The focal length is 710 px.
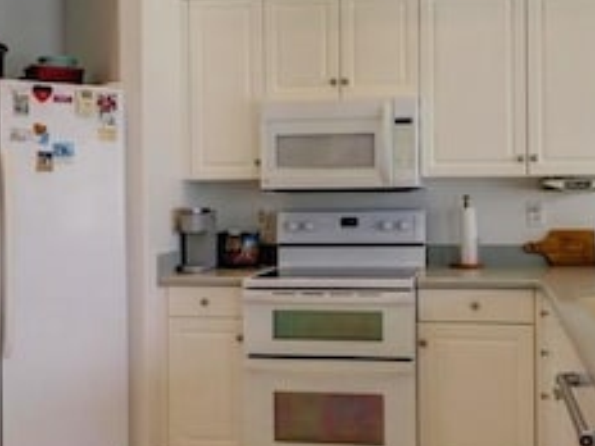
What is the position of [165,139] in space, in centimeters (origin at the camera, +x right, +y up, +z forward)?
(-60, 40, 340)

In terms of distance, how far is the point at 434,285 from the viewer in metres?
3.01

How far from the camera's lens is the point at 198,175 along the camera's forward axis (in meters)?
3.55

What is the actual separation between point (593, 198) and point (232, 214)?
1.85 metres

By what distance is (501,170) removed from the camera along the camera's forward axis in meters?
3.20

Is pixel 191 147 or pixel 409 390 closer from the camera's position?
pixel 409 390

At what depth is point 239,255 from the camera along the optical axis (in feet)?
11.9

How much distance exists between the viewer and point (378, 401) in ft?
9.91

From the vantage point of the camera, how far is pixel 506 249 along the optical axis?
11.4ft

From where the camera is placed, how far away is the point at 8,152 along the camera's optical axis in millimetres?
2951

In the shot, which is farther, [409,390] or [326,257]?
[326,257]

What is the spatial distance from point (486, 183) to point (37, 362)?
218cm

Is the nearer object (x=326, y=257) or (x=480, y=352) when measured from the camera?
(x=480, y=352)

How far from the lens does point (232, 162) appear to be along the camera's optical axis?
3499mm

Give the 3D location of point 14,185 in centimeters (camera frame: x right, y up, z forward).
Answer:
(-110, 15, 296)

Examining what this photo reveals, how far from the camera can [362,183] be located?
3.24 meters

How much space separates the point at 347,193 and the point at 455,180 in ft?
1.81

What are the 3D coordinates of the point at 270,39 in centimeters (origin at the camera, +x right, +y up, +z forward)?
(-11, 89, 343)

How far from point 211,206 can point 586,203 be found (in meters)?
1.91

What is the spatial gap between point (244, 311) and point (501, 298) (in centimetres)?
111

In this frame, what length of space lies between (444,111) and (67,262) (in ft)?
5.83
